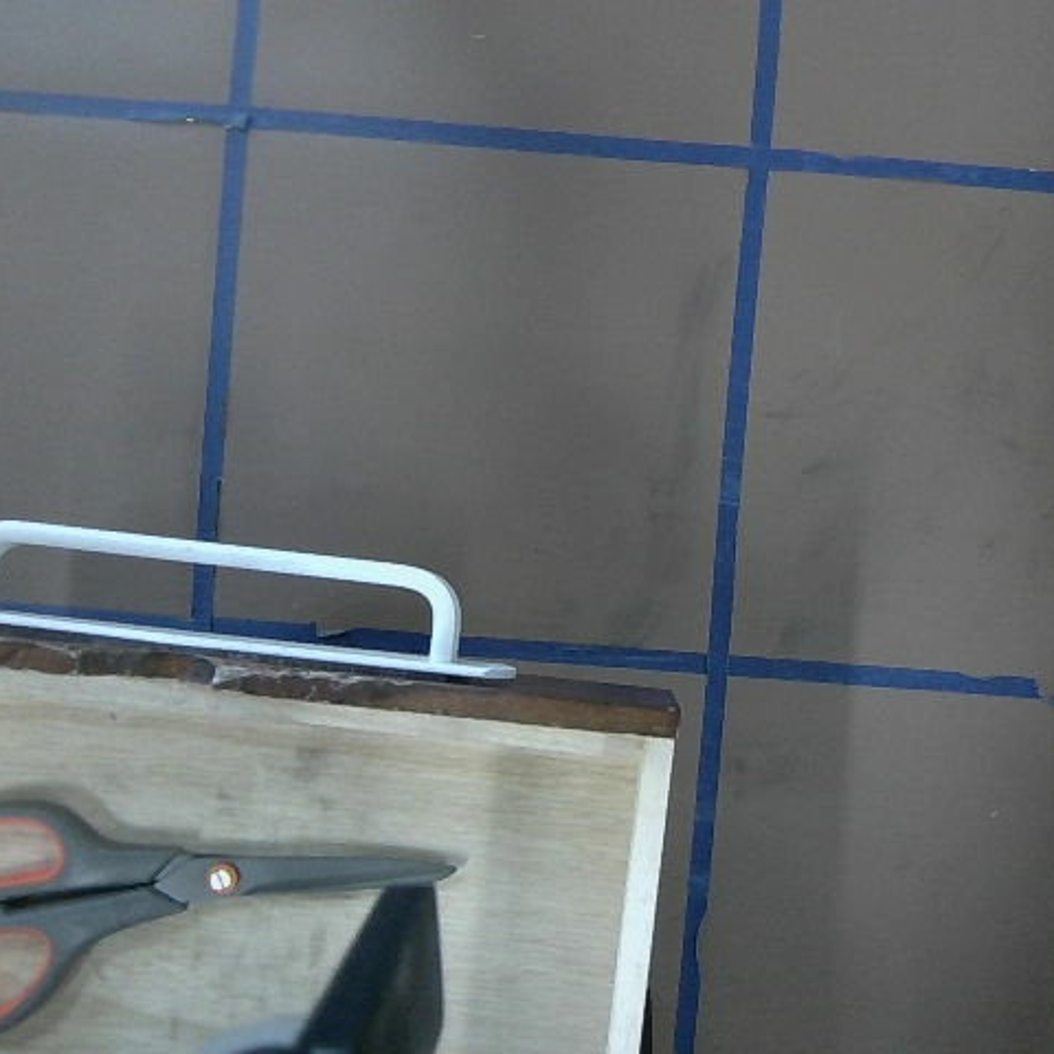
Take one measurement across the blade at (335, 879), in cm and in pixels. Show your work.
Actual size ≈ 9.8 cm
Edge pixels: (159, 879), (440, 879)
Apparent size = 440 - 159 = 281 px
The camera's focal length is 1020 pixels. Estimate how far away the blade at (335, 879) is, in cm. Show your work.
Depth = focal length × actual size / apparent size = 1020 × 9.8 / 281 = 35.6 cm
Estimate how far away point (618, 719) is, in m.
0.309
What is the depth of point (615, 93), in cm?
47.6
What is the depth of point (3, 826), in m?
0.358
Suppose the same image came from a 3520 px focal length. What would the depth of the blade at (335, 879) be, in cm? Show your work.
Depth = focal length × actual size / apparent size = 3520 × 9.8 / 281 = 122.8 cm
